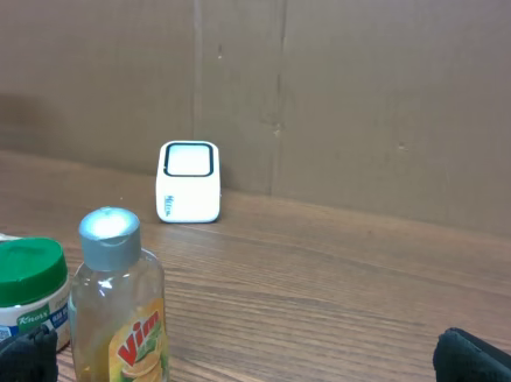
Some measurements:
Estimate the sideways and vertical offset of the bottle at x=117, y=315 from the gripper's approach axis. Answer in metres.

0.079 to the left, then 0.072 down

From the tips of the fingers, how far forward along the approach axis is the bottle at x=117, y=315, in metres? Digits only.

0.096

